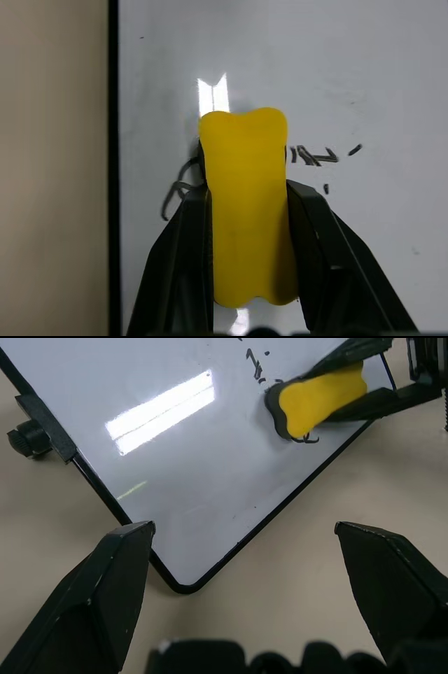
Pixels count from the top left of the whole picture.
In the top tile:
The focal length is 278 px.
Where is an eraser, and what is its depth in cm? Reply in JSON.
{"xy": [247, 209], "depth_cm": 8.8}
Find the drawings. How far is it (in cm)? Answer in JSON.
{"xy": [318, 158], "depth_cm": 12.0}
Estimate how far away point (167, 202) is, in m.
0.101
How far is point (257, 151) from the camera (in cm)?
9.4
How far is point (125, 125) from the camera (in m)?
0.103
